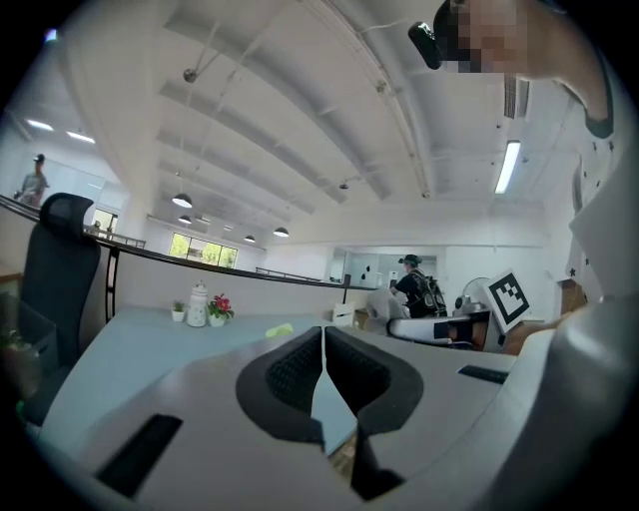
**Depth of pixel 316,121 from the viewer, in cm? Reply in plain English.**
In this image, the depth of pixel 316,121 is roughly 205.0 cm.

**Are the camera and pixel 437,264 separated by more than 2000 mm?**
yes

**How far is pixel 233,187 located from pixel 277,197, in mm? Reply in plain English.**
A straight line from pixel 233,187 to pixel 277,197 would be 1522 mm long.

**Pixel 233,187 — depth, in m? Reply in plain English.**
The estimated depth of pixel 233,187 from the camera is 4.324 m.

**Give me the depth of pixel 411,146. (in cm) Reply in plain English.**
Pixel 411,146 has a depth from the camera of 198.8 cm.

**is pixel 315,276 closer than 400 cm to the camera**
no

